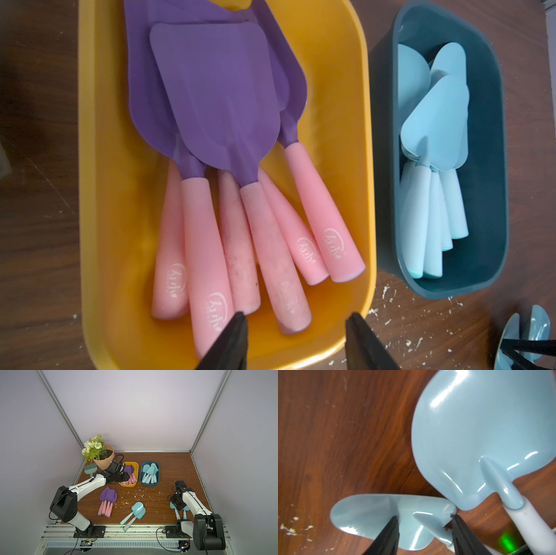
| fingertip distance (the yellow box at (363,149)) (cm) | 12 |
